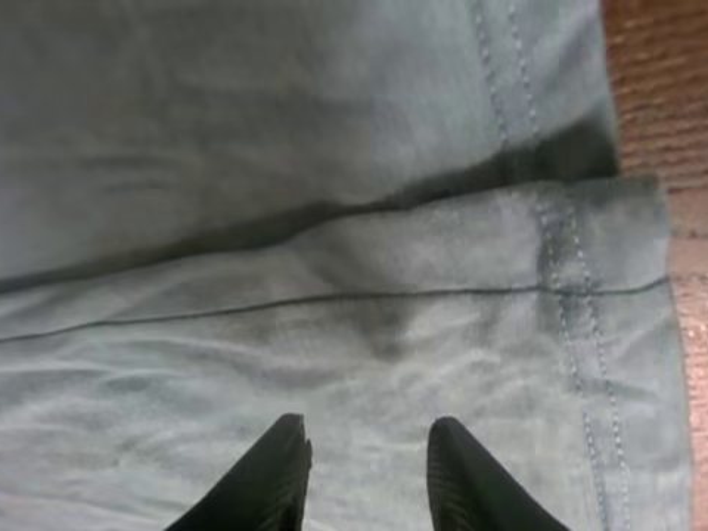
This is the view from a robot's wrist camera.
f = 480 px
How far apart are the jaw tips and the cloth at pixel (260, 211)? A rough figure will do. Approx. 2 inches.
